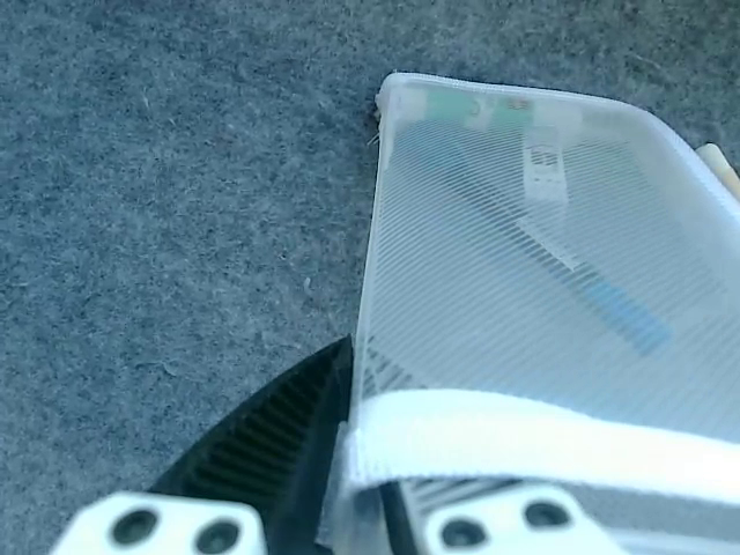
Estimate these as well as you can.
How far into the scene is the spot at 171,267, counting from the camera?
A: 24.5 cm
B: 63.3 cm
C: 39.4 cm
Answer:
A
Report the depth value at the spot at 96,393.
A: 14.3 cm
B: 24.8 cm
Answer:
B
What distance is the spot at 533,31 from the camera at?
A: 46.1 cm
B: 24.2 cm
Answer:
B
